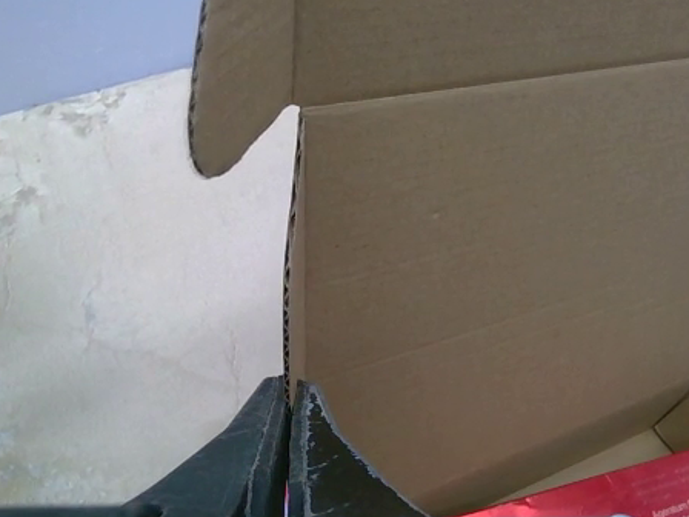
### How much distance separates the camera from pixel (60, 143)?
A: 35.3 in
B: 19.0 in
B

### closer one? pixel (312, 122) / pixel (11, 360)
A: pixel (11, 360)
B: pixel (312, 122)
B

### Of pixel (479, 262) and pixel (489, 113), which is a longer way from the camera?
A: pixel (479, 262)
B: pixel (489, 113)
A

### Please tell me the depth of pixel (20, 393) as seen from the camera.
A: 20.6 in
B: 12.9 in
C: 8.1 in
B

